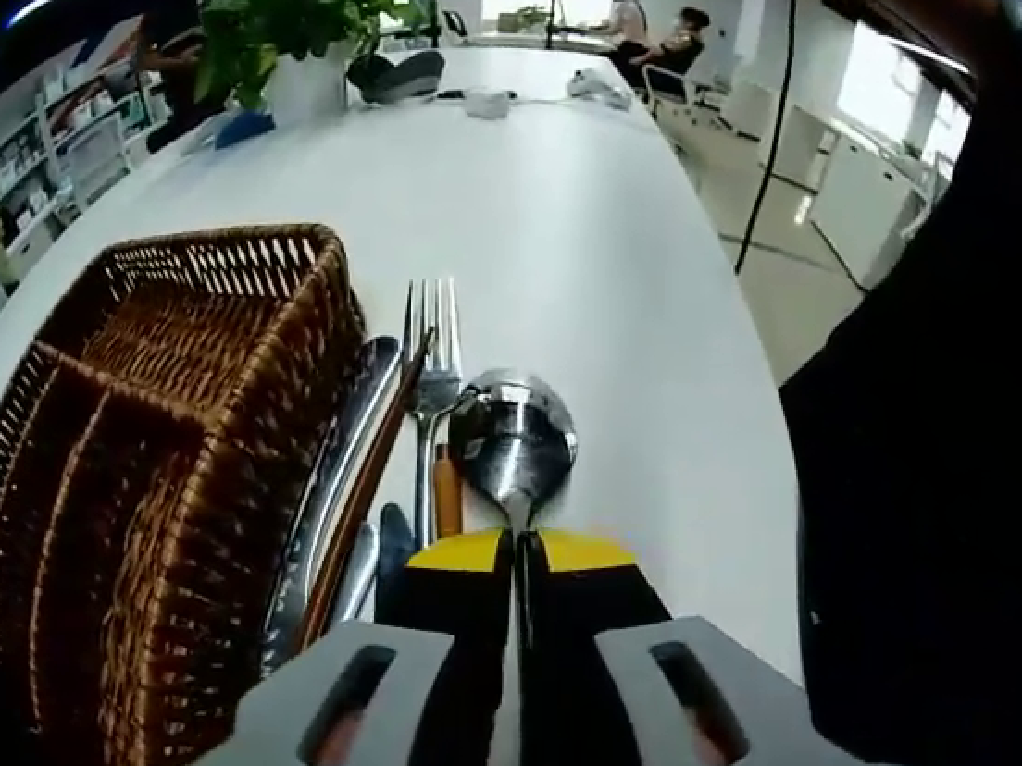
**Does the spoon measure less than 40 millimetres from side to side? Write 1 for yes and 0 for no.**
0

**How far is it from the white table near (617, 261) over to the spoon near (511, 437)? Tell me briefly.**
About 139 millimetres apart.

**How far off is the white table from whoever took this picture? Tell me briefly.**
Its depth is about 221 millimetres.

